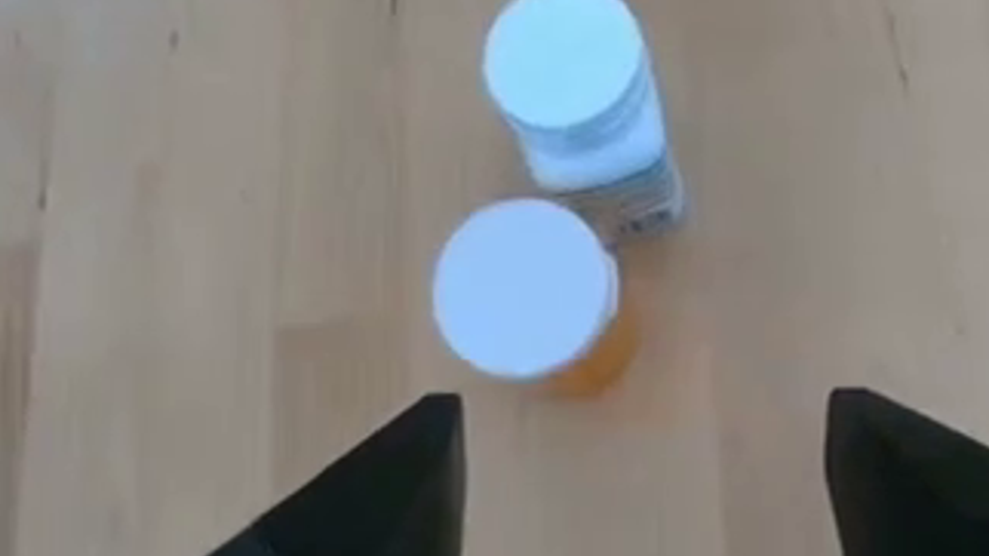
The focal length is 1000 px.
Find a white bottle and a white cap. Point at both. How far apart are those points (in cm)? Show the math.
White bottle: at (572, 78), depth ≈ 23.7 cm
White cap: at (523, 284), depth ≈ 24.6 cm
Offset across the image ≈ 5.0 cm
Depth offset = 24.6 - 23.7 = 0.9 cm
Straight-line distance = √(offset across the image² + depth offset²) = √(5.0² + 0.9²) = 5.1 cm
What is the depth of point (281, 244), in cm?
33.8
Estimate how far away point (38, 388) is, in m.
0.34
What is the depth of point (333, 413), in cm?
31.8
